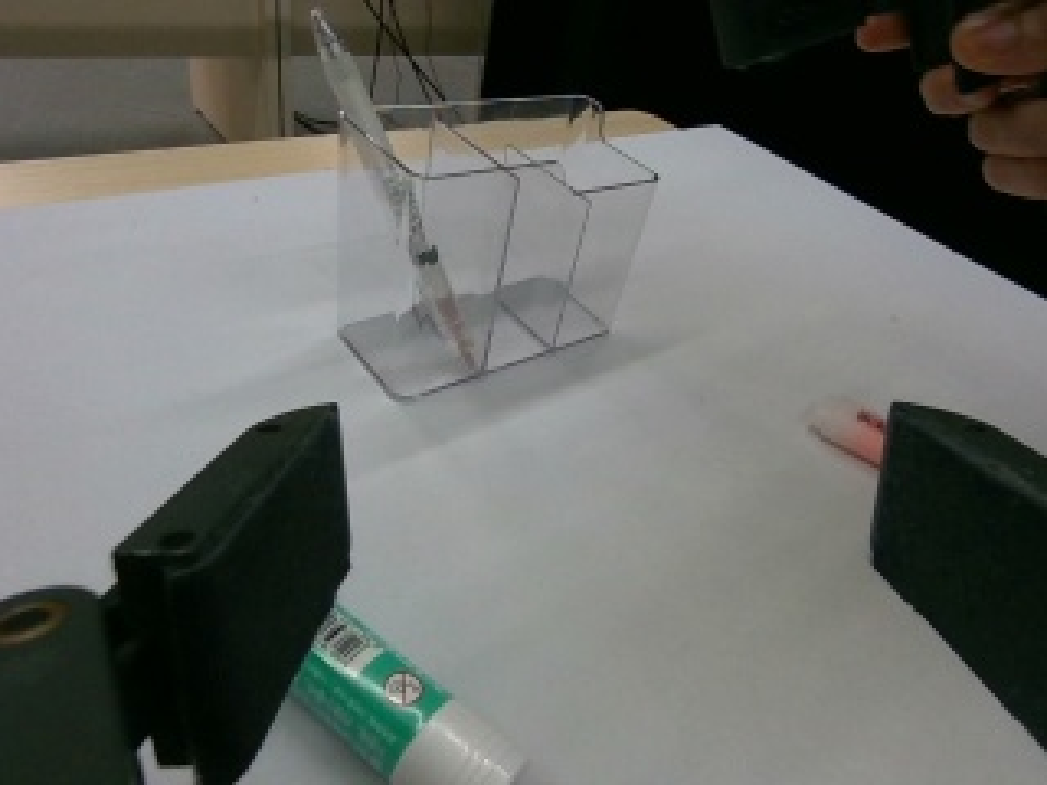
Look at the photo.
Q1. How far does the camera sit from the glue stick at (423, 740) in millimetres? Format: JSON
A1. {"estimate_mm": 170}

Q2. Set the gripper width for the organiser: how wide is it in millimetres? Format: JSON
A2. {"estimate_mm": 131}

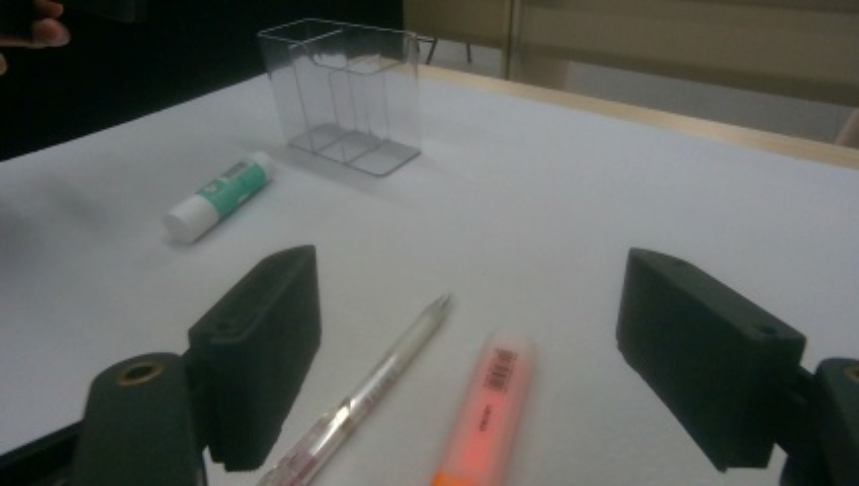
Q3. How far does the camera sit from the pen at (302, 460) in millimetres? Format: JSON
A3. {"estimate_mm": 188}

Q4. Set the gripper width for the green label: how wide is it in millimetres? Format: JSON
A4. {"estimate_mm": 23}

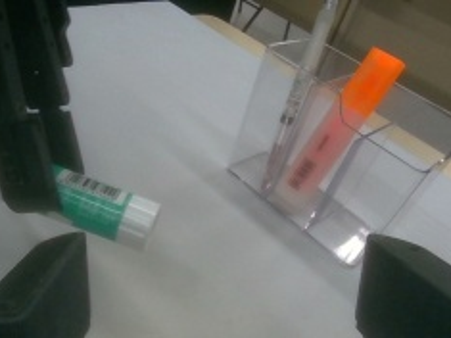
Q5. How far does the camera sit from the orange highlighter in millimetres? Format: JSON
A5. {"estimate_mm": 267}

Q6. Set the gripper width for the orange highlighter: how wide is it in millimetres? Format: JSON
A6. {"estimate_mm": 20}

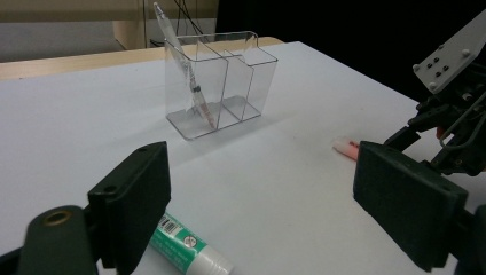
Q7. How far does the camera sit from the pen at (164, 22) in millimetres? Format: JSON
A7. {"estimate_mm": 249}

